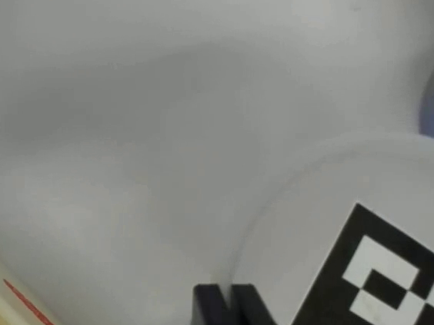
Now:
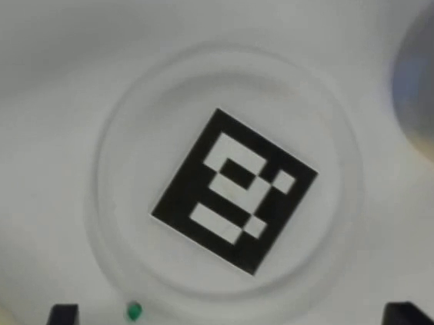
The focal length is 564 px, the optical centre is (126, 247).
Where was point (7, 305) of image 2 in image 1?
[68, 322]
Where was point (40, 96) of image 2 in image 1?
[107, 106]
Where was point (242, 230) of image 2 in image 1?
hidden
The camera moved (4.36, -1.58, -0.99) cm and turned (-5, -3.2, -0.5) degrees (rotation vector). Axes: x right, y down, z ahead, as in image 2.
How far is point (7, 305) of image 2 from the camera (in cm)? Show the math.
Same point in image 1: (68, 322)
Lens distortion: small
Corrected for the turn = (68, 322) rotated by (5, 3.2, 0.5) degrees = (100, 272)
Disparity in x = 100 − 7 = 93 px
Pixels from centre = 100 − 126 = -26 px
Depth = (focal length × move right − pixels from centre × move ahead) ÷ disparity = (564 × 4.36 − (-26) × (-0.99)) ÷ 93 = (2459.04 − 25.74) ÷ 93 = 2433.3 ÷ 93 = 26.2 cm
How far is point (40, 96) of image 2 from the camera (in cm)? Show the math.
Same point in image 1: (107, 106)
Lens distortion: small
Corrected for the turn = (107, 106) rotated by (5, 3.2, 0.5) degrees = (140, 52)
Disparity in x = 140 − 40 = 100 px
Pixels from centre = 140 − 126 = 14 px
Depth = (focal length × move right − pixels from centre × move ahead) ÷ disparity = (564 × 4.36 − 14 × (-0.99)) ÷ 100 = (2459.04 − (-13.86)) ÷ 100 = 2472.9 ÷ 100 = 24.7 cm
